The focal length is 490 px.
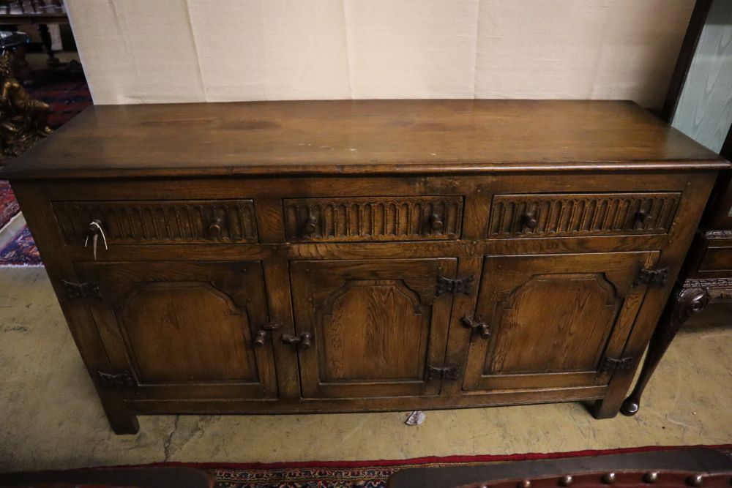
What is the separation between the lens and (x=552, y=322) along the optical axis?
1.36 meters

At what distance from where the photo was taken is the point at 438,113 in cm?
137

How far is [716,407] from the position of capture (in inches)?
64.1

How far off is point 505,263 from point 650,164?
1.28 feet

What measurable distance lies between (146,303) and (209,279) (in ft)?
0.63

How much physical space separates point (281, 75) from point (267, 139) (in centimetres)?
36

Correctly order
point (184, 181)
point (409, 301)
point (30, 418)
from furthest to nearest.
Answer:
1. point (30, 418)
2. point (409, 301)
3. point (184, 181)

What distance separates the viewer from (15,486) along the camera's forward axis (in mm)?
837

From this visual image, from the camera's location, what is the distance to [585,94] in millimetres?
1503

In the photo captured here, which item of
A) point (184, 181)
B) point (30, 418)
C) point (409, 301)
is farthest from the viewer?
point (30, 418)

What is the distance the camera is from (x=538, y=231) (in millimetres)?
1193

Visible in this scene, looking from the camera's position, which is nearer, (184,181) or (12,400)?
(184,181)

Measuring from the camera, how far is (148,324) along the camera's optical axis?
1304 millimetres

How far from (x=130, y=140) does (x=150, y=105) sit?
0.31m

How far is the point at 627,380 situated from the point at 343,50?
131cm

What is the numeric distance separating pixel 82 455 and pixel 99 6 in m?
1.30

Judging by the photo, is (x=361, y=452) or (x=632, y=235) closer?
(x=632, y=235)

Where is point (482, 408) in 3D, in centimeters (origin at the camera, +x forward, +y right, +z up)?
(162, 39, -55)

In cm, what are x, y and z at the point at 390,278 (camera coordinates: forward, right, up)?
(124, 6, -9)

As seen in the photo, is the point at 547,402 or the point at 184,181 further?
the point at 547,402

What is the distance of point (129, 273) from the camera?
1.21 m

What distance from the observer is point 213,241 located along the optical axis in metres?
1.16

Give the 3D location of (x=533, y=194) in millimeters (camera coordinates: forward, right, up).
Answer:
(1137, 391, 116)
